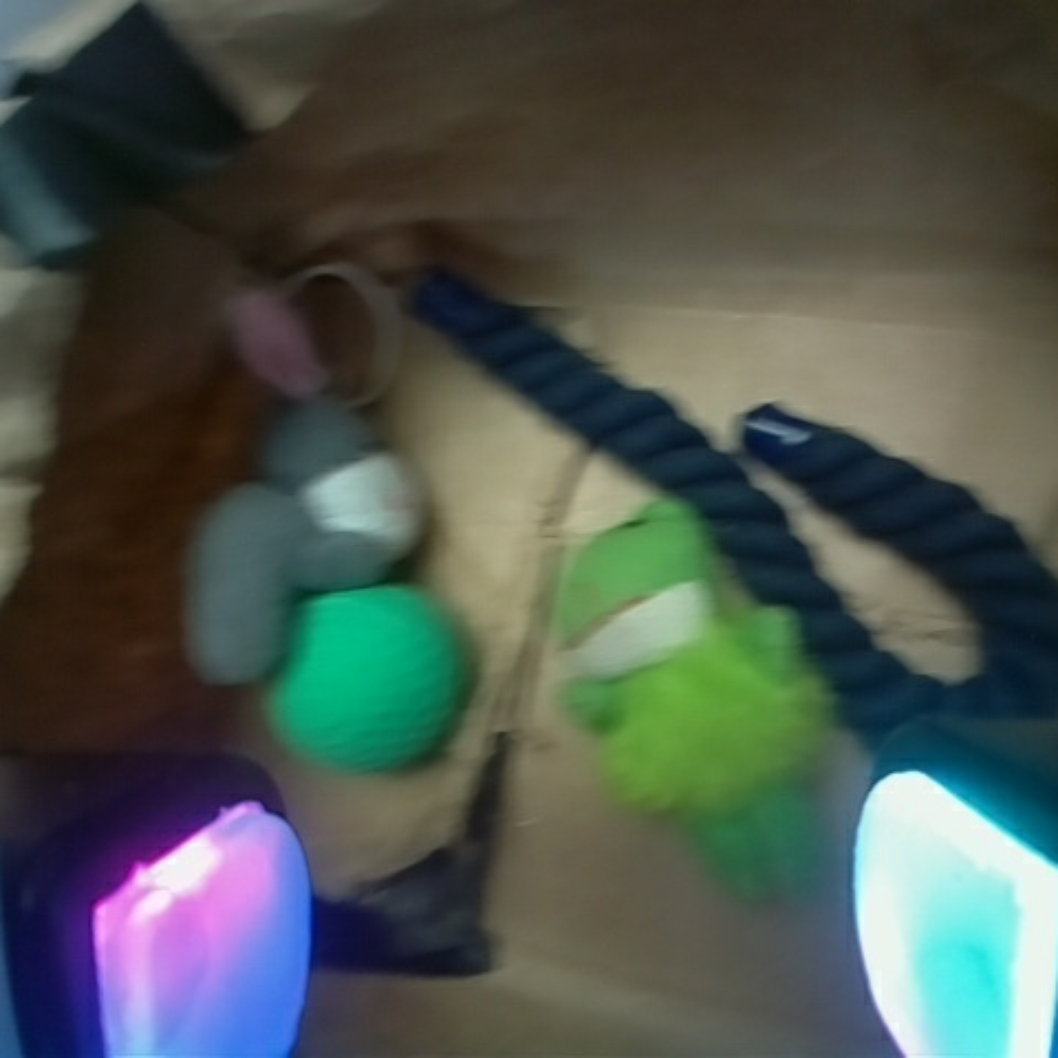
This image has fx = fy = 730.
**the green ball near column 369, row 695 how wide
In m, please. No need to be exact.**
About 0.04 m.

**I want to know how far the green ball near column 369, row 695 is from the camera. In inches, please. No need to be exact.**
Depth: 6 in.

